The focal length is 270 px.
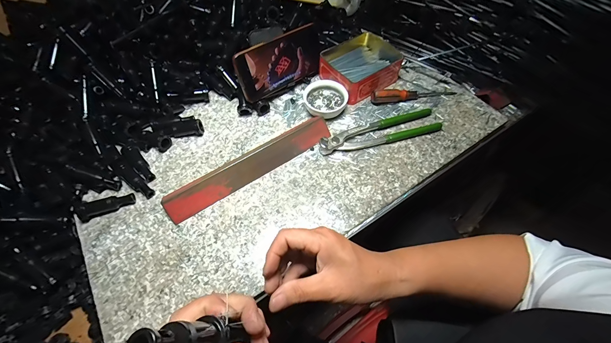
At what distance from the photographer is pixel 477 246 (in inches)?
11.91

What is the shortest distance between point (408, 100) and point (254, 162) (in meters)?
0.291

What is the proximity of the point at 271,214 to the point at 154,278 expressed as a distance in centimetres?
15.8

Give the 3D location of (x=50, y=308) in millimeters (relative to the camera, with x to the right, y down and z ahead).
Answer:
(-302, 163, 322)

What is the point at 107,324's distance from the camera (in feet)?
0.987

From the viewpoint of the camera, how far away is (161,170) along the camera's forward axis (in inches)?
16.06

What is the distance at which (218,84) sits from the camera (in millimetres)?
481

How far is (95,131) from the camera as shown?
40.2cm

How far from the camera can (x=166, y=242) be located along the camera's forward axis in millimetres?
349

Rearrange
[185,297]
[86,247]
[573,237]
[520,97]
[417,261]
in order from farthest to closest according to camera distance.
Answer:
[573,237]
[520,97]
[86,247]
[185,297]
[417,261]

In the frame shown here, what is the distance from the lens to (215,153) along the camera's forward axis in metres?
0.424

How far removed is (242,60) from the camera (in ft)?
1.352

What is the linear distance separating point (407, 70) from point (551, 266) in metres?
0.385

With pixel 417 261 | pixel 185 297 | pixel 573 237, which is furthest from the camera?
pixel 573 237

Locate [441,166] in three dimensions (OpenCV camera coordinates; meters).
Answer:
(0.204, -0.007, 0.406)

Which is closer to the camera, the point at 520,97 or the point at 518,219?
the point at 520,97

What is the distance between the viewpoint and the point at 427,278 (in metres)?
0.268

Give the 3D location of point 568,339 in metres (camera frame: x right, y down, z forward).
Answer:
(0.180, 0.115, 0.185)

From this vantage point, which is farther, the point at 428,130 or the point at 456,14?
the point at 456,14

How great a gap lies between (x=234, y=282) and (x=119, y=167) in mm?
239

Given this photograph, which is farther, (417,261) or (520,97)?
(520,97)

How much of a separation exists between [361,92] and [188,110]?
11.94 inches

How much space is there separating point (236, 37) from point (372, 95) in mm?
256
